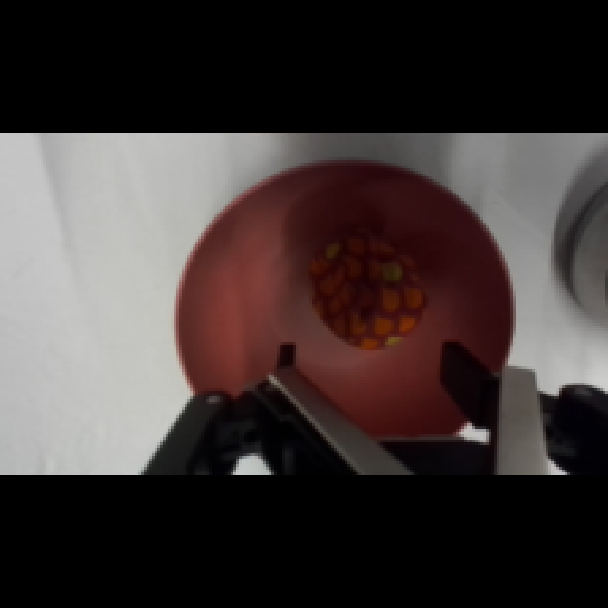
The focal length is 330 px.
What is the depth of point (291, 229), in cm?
20.0
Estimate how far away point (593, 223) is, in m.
0.194
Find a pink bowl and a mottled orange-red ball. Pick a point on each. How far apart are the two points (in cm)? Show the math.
Pink bowl: at (223, 313), depth: about 20.3 cm
Mottled orange-red ball: at (367, 291), depth: about 20.5 cm
Difference in the image plane: about 9.0 cm
Depth difference = 20.5 - 20.3 = 0.2 cm
Straight-line distance = sqrt(difference in the image plane^2 + depth difference^2) = sqrt(9.0^2 + 0.2^2) = 9.0 cm
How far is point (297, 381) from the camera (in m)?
0.106
